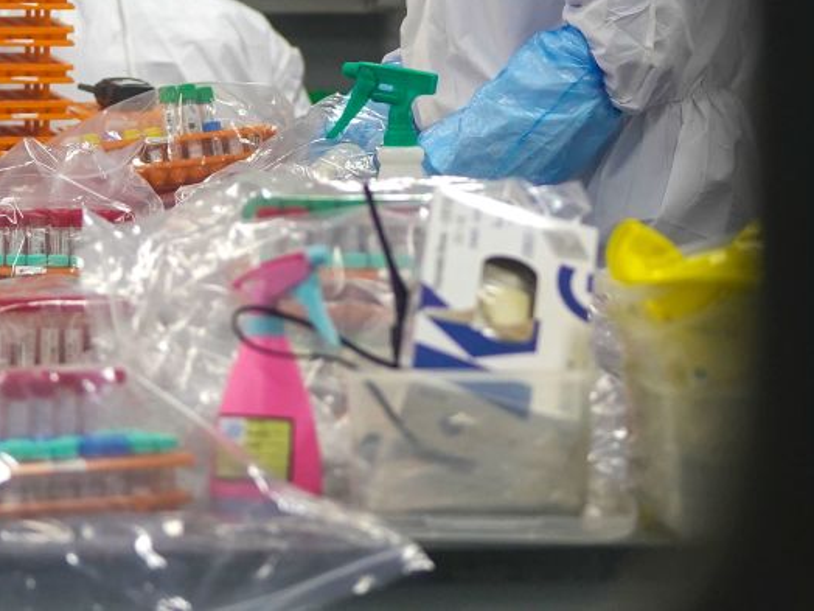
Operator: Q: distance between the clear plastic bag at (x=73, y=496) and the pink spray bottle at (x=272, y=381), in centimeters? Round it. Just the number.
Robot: 22
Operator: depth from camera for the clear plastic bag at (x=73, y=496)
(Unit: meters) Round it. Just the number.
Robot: 2.51
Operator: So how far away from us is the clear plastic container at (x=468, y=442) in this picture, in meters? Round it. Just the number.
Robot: 2.56
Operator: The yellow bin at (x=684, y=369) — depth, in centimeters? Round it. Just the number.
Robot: 256
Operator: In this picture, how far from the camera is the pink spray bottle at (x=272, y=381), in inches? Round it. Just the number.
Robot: 104
